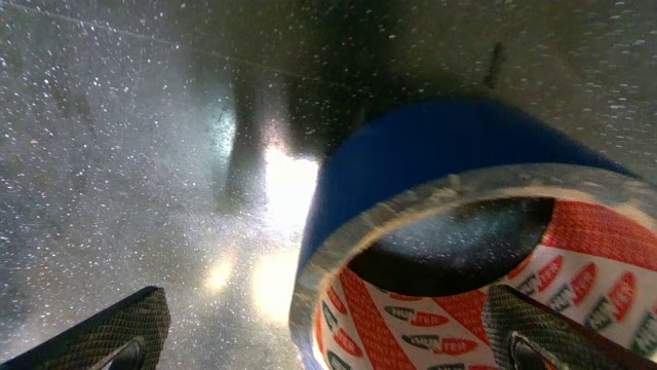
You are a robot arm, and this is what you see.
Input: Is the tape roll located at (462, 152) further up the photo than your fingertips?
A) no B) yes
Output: B)
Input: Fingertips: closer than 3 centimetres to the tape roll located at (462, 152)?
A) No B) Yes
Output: A)
